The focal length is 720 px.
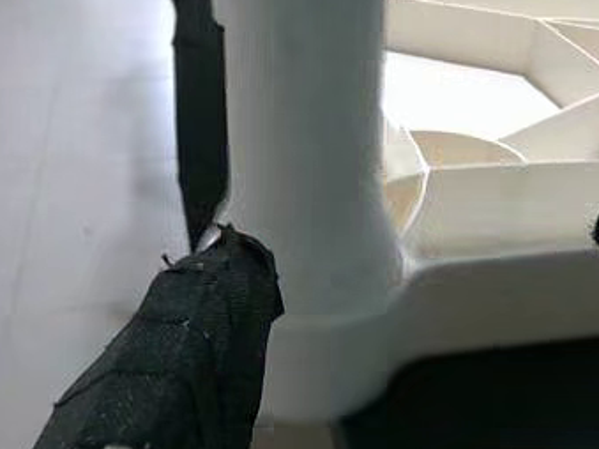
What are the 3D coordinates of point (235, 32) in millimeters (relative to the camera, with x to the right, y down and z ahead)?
(-15, -44, 165)

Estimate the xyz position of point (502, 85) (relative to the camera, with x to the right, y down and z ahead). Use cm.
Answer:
(9.8, -6.7, 33.5)

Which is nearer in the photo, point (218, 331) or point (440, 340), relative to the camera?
point (218, 331)

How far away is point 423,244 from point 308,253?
0.035 meters

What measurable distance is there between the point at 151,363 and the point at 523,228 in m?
0.140

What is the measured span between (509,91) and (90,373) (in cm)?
29.1

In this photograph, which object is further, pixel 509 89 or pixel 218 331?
pixel 509 89

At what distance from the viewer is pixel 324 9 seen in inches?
6.03

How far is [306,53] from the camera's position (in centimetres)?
15.9

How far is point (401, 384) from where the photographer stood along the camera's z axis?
0.205 meters

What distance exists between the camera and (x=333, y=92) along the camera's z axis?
16.4cm

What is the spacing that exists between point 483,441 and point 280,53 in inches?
4.46

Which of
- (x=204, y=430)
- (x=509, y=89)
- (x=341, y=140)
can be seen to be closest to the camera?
(x=204, y=430)

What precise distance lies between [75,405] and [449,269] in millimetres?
136

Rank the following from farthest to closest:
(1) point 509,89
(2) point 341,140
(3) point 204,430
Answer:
1. (1) point 509,89
2. (2) point 341,140
3. (3) point 204,430

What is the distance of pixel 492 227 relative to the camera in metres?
0.190

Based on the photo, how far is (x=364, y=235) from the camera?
0.606 feet

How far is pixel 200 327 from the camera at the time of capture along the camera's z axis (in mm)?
78

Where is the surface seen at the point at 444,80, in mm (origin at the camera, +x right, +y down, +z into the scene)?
(71, -71, 340)

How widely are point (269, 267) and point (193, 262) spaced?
12 mm

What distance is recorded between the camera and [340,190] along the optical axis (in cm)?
17.7

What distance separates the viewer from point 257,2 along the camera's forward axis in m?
0.156

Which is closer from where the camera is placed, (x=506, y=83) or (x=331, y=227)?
(x=331, y=227)
